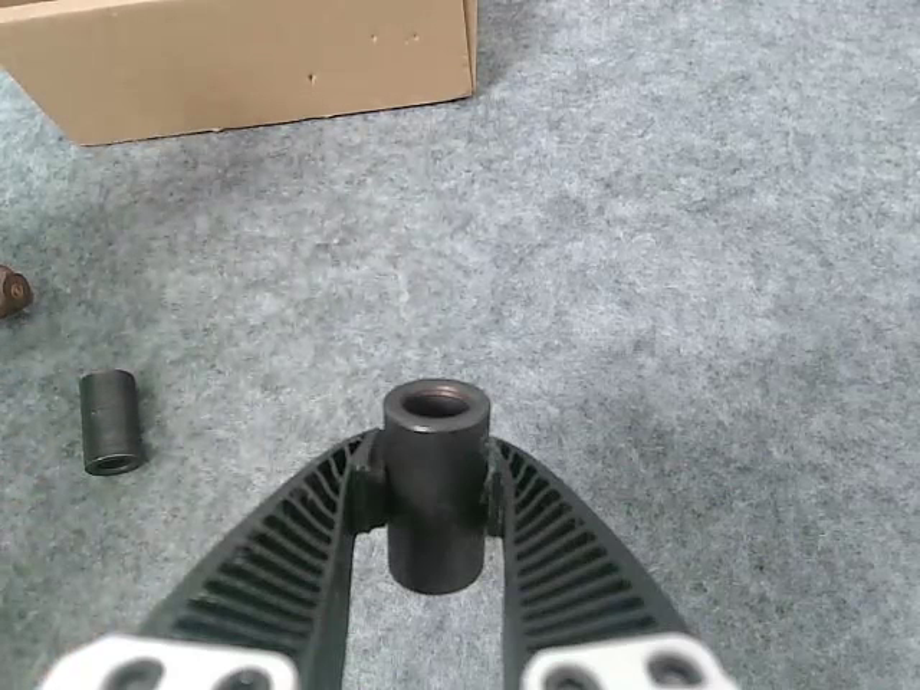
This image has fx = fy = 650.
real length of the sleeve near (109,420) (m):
0.036
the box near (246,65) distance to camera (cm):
26.3
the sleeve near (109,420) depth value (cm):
22.6
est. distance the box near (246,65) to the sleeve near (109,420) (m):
0.147
